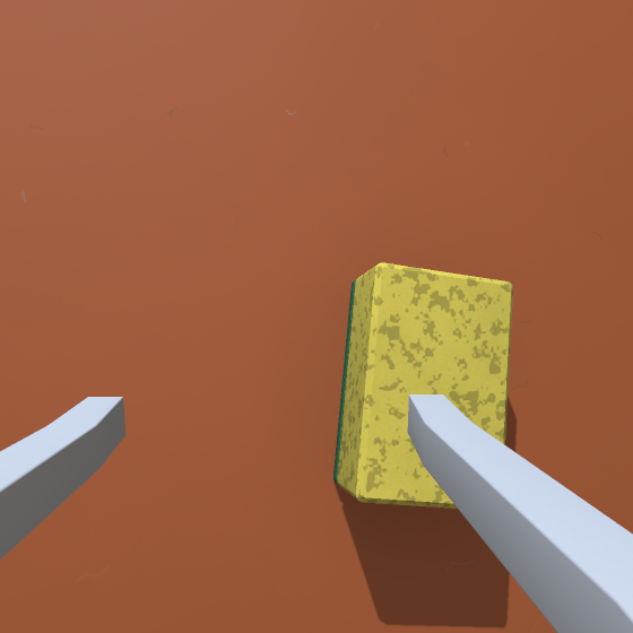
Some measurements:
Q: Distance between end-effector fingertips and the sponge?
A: 69 mm
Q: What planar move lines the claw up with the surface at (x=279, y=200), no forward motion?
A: right: 0 mm / up: 60 mm
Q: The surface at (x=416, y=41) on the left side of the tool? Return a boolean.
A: false
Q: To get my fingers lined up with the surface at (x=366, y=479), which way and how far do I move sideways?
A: right: 32 mm
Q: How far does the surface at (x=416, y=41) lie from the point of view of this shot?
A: 255 mm
